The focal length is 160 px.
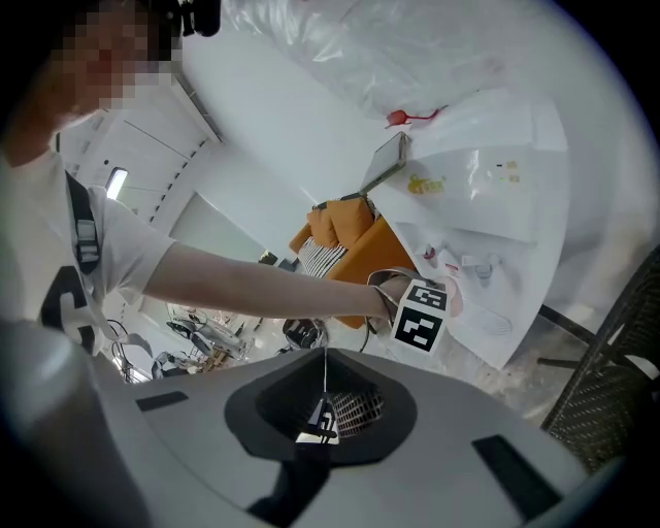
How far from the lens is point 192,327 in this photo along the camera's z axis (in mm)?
1846

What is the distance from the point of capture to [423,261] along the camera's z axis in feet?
1.150

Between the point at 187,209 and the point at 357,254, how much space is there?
3.419m

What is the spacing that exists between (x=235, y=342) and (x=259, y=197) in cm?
256.1

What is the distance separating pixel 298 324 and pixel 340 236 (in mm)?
958

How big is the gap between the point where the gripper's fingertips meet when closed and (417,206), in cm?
22.5

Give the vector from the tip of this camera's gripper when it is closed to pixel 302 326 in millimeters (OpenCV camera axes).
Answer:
(-238, 518, 1408)

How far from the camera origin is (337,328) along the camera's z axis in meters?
1.282

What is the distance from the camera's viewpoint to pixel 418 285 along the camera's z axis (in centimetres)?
21.6

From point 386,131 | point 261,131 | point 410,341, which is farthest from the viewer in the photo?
point 261,131

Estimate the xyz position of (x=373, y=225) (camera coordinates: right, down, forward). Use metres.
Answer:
(0.250, -0.238, 0.793)

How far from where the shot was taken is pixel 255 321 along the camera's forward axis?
8.836ft

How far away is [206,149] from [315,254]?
2.924 m

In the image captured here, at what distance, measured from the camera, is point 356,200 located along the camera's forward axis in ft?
2.648

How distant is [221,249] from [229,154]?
1800mm

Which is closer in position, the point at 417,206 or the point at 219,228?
the point at 417,206

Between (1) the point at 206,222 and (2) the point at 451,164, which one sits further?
(1) the point at 206,222

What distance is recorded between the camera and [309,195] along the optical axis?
1802 mm

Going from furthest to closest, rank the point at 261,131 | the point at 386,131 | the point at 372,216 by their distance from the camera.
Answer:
1. the point at 261,131
2. the point at 372,216
3. the point at 386,131

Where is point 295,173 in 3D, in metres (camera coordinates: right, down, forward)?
(-0.332, -1.015, 1.472)

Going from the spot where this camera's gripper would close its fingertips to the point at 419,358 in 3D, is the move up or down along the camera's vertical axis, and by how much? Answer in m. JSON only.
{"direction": "down", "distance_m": 0.419}

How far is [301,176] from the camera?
1.436 metres

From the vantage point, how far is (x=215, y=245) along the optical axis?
8.802 feet

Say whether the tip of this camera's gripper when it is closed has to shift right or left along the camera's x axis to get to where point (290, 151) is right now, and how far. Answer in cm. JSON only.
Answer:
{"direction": "left", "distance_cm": 29.4}

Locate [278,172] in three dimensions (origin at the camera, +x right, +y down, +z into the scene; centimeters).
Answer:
(-64.2, -130.4, 184.0)

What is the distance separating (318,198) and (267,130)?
2.799 feet

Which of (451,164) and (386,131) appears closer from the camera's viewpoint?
(451,164)
